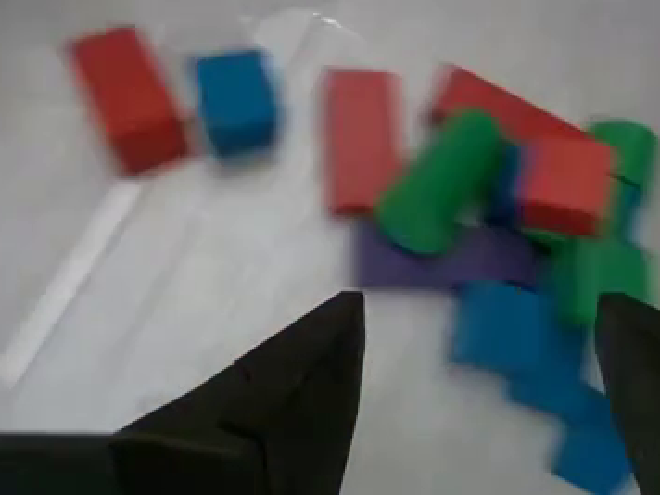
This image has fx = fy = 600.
Q: For someone behind the camera facing the same way, is the red block at (139, 126) on their left-hand side? Answer in JSON.
A: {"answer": "yes"}
Q: A vertical partition drawn in the image halfway between the solid blue cube block at (240, 108) and the red block at (139, 126) splits the picture in two. Which part holds the red block at (139, 126): right or left? Answer in JSON.
A: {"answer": "left"}
Q: To crop this photo so the plain green block at (445, 182) stays in but the solid blue cube block at (240, 108) is cut off, which side should I trim from, right or left? Answer in JSON.
A: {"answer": "left"}
Q: To slide the plain green block at (445, 182) to the nearest side edge of the photo, which way should it move, right or left? Answer in JSON.
A: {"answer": "right"}
